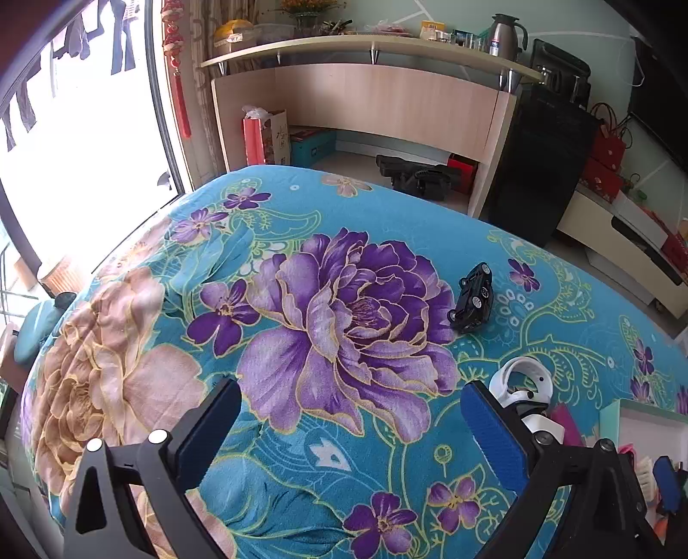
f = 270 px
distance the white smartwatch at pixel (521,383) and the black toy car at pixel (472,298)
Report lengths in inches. ~3.5 in.
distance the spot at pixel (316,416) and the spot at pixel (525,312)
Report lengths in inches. ~8.7 in.
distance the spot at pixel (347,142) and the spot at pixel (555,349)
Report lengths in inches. ~64.9 in.
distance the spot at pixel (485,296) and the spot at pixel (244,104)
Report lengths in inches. ~57.1 in.
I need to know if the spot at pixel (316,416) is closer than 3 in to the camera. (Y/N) N.
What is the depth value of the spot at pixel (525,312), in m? ~0.225 m.
